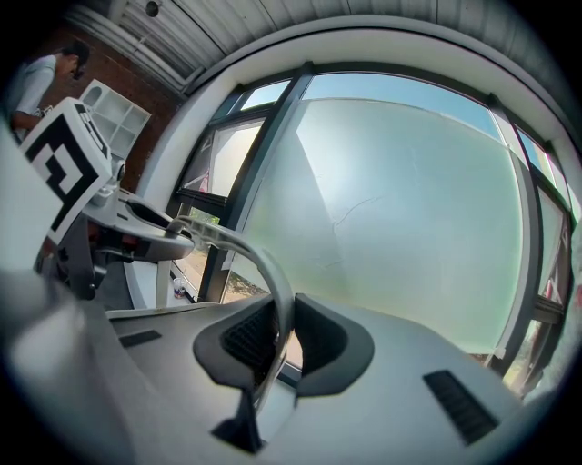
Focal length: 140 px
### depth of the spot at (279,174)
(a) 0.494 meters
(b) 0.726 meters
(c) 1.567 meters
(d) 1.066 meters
b

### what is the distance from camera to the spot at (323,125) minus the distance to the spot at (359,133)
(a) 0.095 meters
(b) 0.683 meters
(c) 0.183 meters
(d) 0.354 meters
a

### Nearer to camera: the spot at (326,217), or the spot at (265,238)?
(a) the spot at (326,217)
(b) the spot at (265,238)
a

